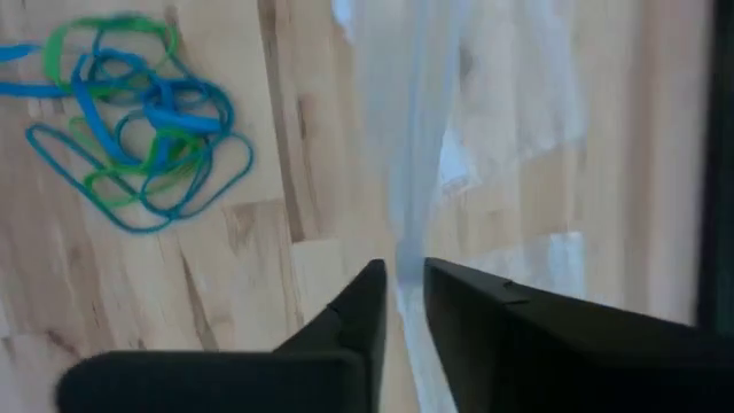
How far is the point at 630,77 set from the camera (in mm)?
296

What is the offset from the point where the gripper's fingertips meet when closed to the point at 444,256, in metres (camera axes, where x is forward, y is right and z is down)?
(0.170, 0.046, 0.017)

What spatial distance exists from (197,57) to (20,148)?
111 millimetres

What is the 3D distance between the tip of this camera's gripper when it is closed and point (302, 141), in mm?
158

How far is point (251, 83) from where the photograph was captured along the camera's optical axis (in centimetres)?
23.2

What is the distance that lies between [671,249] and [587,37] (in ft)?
0.67

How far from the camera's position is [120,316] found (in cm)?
23.3

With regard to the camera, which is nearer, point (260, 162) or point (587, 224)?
point (260, 162)

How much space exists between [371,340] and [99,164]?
0.23 metres

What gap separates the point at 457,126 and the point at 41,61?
0.836ft

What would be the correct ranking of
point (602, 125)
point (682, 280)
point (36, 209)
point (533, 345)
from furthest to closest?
point (682, 280), point (602, 125), point (36, 209), point (533, 345)

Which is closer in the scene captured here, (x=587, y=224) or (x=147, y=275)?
(x=147, y=275)

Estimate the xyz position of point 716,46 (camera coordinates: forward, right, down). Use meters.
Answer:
(0.307, 0.289, -0.135)

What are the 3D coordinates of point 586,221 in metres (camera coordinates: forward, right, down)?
(0.305, 0.180, 0.011)

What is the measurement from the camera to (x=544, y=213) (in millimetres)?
294

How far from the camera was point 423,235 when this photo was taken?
10.76 inches

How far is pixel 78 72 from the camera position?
20.7 centimetres

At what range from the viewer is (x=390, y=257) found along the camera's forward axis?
0.27m

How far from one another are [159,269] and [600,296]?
1.135 feet

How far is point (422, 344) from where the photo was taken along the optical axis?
284 mm

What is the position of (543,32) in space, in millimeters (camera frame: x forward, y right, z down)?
(273, 129, -131)

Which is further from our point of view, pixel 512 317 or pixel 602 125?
pixel 602 125

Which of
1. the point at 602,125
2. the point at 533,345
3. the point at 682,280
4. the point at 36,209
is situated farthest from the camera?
the point at 682,280

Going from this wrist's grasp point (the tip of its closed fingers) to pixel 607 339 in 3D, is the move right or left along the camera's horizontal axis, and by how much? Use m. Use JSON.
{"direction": "right", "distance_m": 0.019}

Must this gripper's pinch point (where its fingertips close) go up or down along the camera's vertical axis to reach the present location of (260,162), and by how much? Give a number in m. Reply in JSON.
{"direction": "up", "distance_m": 0.049}

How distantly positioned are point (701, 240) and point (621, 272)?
9.0 centimetres

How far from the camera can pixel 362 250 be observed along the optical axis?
0.866ft
